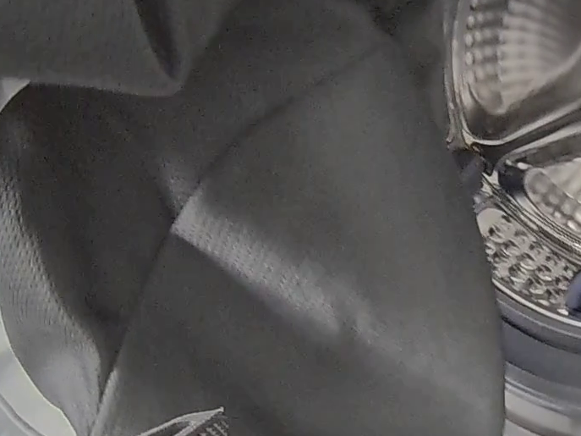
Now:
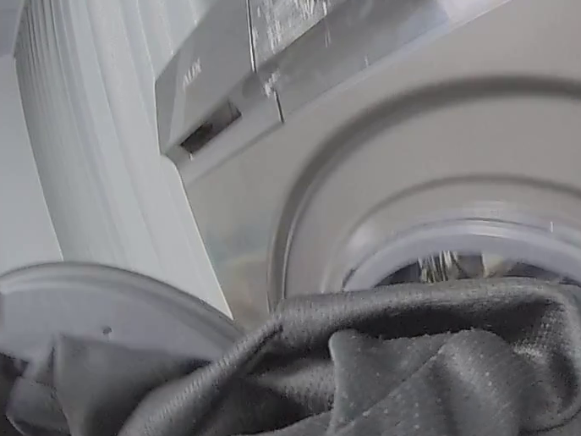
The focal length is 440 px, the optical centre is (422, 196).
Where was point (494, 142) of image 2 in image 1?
out of view
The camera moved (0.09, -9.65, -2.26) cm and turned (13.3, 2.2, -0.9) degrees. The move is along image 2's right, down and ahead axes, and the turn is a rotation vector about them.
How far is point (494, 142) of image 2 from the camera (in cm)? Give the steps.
Match in image 1: out of view, so can't triangulate
Estimated depth ≈ 21.9 cm
